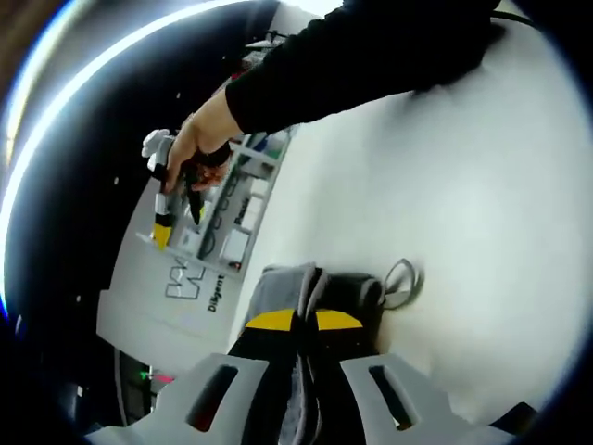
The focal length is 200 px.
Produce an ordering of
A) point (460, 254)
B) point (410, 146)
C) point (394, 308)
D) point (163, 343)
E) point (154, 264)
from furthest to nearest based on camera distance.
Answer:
point (154, 264), point (163, 343), point (410, 146), point (394, 308), point (460, 254)

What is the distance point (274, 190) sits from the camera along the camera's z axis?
1140 millimetres

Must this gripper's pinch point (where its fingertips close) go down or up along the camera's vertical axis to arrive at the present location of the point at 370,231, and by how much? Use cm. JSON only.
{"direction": "up", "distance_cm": 4.2}

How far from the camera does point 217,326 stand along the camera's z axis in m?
2.242

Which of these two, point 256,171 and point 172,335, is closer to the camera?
point 172,335

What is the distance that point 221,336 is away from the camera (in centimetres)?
220.8

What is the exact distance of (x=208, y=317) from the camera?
7.362ft

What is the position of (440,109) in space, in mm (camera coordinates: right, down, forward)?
(114, -91, 110)

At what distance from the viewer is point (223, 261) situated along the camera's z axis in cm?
234.8

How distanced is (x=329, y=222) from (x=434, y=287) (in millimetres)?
177

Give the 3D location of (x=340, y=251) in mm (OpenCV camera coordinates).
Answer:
(43, 31, 203)

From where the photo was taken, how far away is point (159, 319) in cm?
192.9

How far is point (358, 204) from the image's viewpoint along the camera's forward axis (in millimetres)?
202

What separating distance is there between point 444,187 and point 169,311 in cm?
296.4

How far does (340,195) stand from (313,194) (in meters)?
0.120

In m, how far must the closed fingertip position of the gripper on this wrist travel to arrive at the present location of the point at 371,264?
0.067

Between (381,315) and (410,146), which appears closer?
(381,315)

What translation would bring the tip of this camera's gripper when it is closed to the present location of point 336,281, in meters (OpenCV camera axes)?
(0.032, -0.003, 0.028)

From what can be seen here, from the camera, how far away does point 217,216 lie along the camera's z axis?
2729 mm

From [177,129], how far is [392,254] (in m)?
3.812

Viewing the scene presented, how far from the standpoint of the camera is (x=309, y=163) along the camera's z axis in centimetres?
49.7

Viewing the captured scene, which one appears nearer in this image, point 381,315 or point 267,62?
point 381,315

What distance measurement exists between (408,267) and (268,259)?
50.3 cm

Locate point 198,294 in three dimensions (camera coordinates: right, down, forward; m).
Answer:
(-1.381, 0.985, 2.315)

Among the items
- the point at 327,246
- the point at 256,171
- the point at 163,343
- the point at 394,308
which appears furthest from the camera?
the point at 256,171

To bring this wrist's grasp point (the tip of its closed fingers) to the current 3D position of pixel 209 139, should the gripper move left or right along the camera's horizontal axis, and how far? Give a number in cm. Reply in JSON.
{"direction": "left", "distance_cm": 11.9}

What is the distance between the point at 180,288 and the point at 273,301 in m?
2.660
